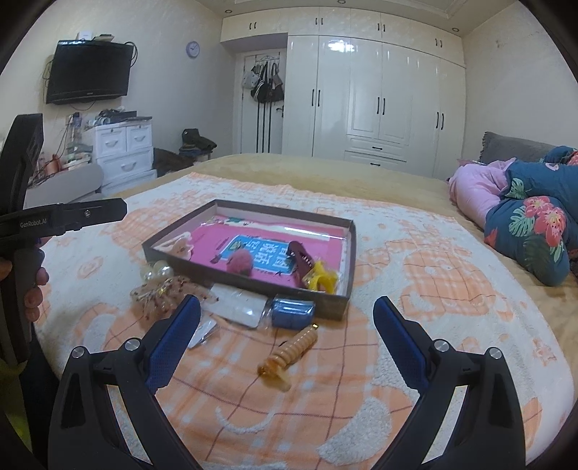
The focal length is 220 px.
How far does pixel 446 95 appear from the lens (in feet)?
5.890

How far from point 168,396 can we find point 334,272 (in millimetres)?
250

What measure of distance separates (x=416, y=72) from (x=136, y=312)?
10.481 feet

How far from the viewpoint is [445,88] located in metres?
1.752

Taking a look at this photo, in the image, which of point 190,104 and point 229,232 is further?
point 190,104

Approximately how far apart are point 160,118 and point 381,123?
250.1 centimetres

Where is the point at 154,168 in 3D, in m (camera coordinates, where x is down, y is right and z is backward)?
(-0.571, -1.094, -1.534)

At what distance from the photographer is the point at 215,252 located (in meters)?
0.352

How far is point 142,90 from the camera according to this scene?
1404 millimetres

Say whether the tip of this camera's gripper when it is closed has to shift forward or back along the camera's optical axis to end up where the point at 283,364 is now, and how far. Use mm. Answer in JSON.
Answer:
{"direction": "forward", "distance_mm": 44}

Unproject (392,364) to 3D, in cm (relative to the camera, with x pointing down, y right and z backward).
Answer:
(12.4, 10.3, -17.3)

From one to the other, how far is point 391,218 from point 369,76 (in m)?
2.502

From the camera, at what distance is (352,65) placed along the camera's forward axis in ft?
6.589

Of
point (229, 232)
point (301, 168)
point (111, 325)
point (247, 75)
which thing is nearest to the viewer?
point (111, 325)

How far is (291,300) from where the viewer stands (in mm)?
228

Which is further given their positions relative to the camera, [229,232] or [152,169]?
[152,169]

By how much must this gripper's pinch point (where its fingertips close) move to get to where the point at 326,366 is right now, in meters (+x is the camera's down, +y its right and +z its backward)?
(0.083, 0.036, -0.051)

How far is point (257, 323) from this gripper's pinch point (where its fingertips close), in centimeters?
11.4

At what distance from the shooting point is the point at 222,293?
247 millimetres

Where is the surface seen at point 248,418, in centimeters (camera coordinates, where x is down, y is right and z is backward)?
(13.8, -2.9, -12.6)

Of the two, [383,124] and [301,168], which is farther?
[383,124]

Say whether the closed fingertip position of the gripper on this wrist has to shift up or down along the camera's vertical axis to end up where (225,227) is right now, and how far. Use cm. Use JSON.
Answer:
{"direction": "up", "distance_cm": 5.7}

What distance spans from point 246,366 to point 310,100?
9.351 feet

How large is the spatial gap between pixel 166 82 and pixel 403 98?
2705mm

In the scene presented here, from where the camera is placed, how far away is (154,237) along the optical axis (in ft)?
1.032

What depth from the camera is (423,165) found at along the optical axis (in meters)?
2.296

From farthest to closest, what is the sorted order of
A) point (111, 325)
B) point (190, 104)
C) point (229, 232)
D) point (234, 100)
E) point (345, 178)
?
1. point (234, 100)
2. point (190, 104)
3. point (345, 178)
4. point (229, 232)
5. point (111, 325)
